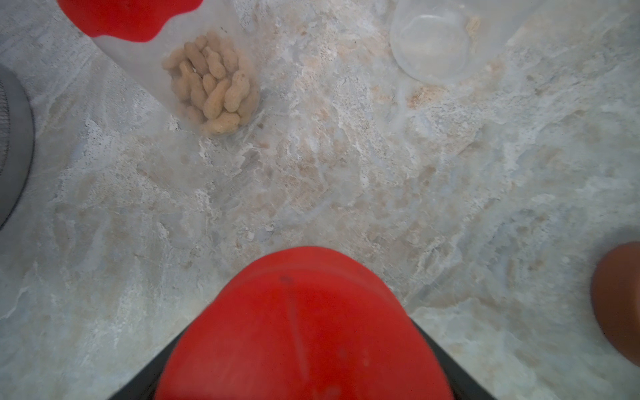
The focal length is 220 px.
Operator: The red lid located at (130, 20) sideways from the fingers: how far?
(A) right by 71 millimeters
(B) left by 71 millimeters
Robot: B
Operator: If we only count the gripper's forward direction, how far is the red lid located at (130, 20) from the fingertips?
(A) 145 millimeters
(B) 47 millimeters
(C) 27 millimeters
(D) 83 millimeters
Robot: B
Operator: vertical distance from gripper axis to the red lid located at (130, 20) (tool frame)?
(A) up by 108 millimeters
(B) down by 108 millimeters
Robot: A
